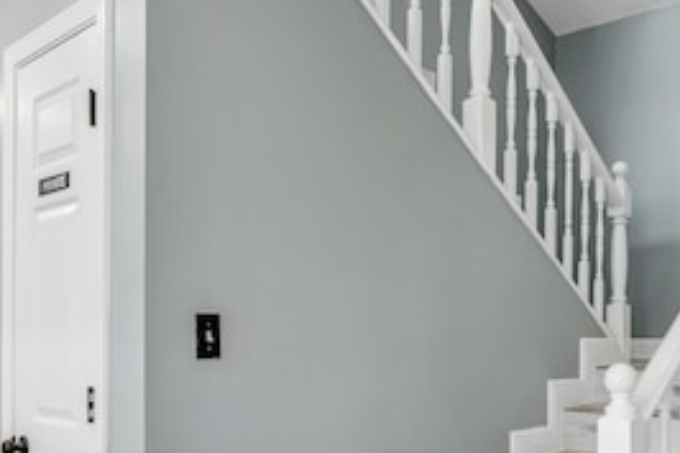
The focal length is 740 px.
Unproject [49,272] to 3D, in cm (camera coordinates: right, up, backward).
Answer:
(-80, -15, -218)

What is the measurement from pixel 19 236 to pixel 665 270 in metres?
3.50

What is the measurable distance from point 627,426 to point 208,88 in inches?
52.9

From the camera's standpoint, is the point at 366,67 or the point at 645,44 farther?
the point at 645,44

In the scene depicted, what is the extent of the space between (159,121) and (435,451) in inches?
52.5

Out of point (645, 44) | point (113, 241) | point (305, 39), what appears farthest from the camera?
point (645, 44)

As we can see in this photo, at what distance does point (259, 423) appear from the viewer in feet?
6.39

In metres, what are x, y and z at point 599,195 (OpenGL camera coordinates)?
(1.26, 0.14, -3.55)

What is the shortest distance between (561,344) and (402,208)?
3.63 feet

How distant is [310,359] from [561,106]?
1851 millimetres

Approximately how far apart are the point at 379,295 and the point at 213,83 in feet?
2.54

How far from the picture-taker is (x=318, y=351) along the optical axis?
2.11 meters

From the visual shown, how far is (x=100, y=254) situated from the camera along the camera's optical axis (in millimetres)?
1934

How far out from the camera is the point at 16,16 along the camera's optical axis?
2.50m

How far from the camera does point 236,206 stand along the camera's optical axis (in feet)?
6.58

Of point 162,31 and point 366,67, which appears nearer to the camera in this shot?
point 162,31

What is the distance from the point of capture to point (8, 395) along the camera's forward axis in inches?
90.8

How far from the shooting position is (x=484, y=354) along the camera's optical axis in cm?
265

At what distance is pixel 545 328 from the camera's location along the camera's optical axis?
9.77 feet

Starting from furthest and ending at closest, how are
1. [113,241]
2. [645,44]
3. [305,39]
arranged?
[645,44] > [305,39] > [113,241]

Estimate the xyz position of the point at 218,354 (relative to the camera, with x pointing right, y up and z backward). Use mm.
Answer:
(-300, -333, -1892)

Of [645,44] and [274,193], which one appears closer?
[274,193]

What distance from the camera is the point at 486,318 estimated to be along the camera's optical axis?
2.69 meters
